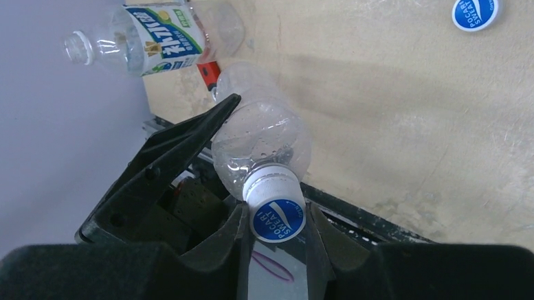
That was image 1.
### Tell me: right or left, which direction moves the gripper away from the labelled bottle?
right

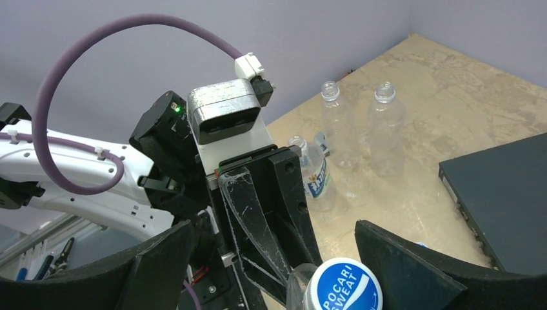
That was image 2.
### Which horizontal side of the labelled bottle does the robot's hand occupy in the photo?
left

